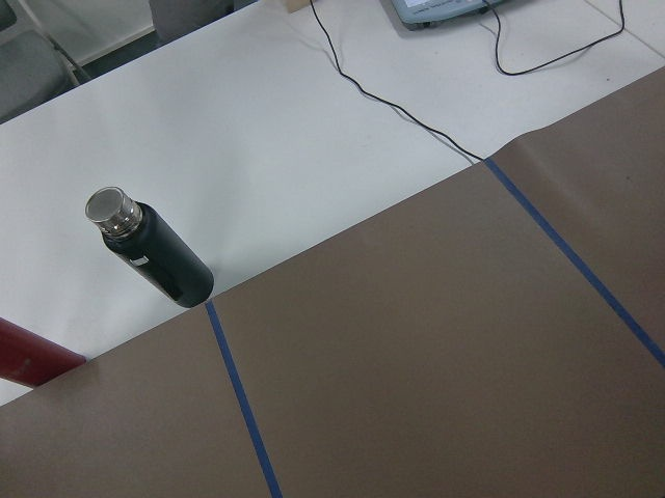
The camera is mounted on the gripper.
Prompt: When you look at this photo, can you tell me which of the two, the spot at (238, 168) or the spot at (364, 412), is positioned farther away from the camera that took it?
Response: The spot at (238, 168)

Prompt: How much distance separates the camera from the spot at (105, 382) (centimetres)?
Response: Approximately 57.2 cm

Prompt: Quick one: depth of the spot at (49, 436) (centimetres)?
Response: Approximately 55.3 cm

Prompt: What's the straight distance from the spot at (260, 356) over to the spot at (364, 412) (centimetres)?
Response: Approximately 13.5 cm

